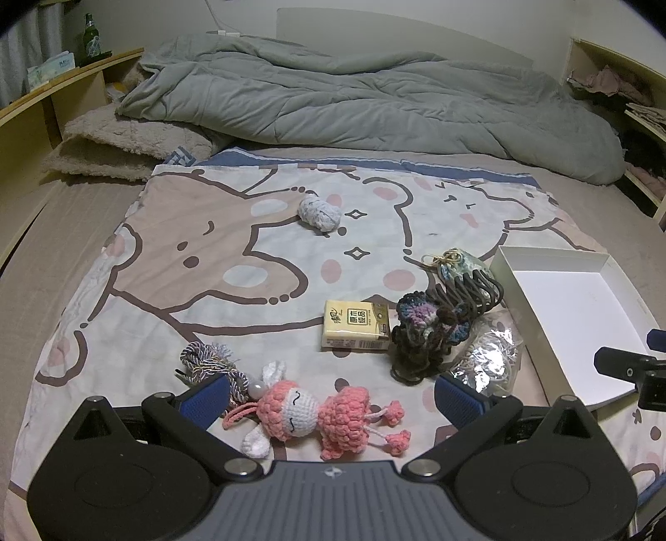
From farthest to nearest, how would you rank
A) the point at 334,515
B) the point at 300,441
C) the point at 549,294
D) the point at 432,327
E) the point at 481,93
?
the point at 481,93 → the point at 549,294 → the point at 432,327 → the point at 300,441 → the point at 334,515

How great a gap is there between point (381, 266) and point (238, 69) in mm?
745

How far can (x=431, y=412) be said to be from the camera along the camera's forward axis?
0.979ft

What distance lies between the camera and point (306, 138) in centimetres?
71.0

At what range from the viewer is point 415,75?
0.854 m

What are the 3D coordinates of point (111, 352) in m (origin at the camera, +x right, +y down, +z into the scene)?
(-0.271, 0.061, 0.310)

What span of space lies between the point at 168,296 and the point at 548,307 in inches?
22.08

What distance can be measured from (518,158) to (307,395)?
0.991 meters

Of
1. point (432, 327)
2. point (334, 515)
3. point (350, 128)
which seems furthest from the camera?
point (350, 128)

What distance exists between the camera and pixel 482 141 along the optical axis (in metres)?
0.762

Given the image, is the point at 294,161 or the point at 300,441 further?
the point at 294,161

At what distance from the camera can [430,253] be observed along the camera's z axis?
467mm

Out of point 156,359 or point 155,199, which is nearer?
point 156,359

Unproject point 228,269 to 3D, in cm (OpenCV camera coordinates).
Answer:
(-14.5, -4.8, 42.2)

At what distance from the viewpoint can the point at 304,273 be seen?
0.423 meters

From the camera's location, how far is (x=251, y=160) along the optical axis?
605 millimetres

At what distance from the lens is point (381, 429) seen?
0.939 feet

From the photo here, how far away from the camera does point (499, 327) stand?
0.379 metres

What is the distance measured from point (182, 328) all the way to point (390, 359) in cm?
25.1

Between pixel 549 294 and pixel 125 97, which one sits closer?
pixel 549 294

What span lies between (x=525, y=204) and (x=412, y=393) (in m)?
0.569

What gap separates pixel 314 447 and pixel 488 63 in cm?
137.2

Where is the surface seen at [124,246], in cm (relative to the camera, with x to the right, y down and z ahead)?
(-33.4, -9.1, 41.5)
